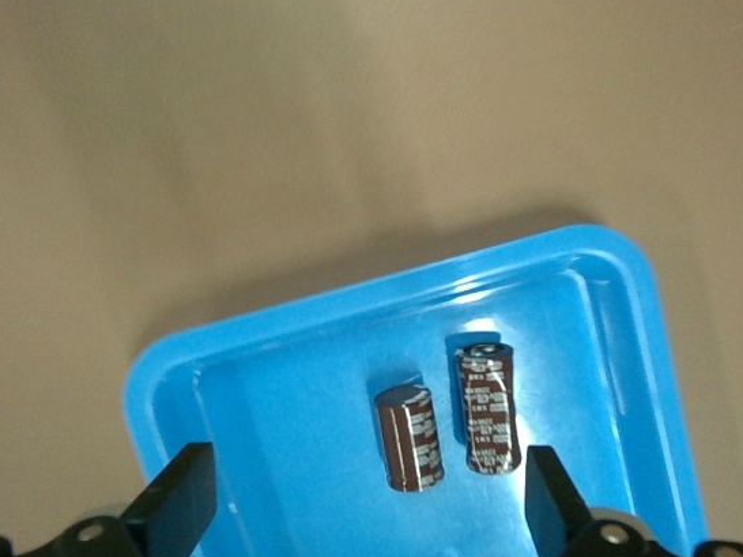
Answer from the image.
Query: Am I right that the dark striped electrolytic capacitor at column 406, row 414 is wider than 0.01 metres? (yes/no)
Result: yes
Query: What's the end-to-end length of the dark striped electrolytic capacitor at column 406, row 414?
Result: 0.052 metres
